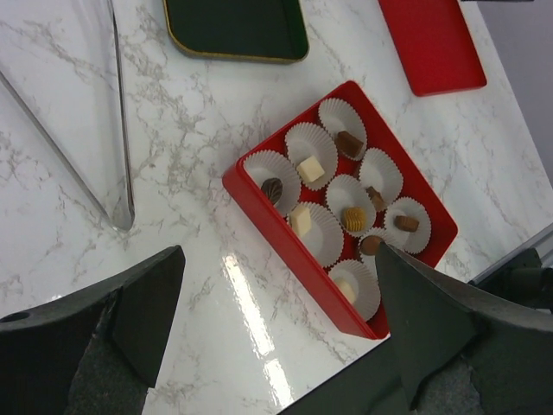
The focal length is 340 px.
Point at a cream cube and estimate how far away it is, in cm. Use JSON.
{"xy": [311, 169], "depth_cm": 41.7}
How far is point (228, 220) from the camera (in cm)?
38.3
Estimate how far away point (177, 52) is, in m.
0.393
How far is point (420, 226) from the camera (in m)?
0.475
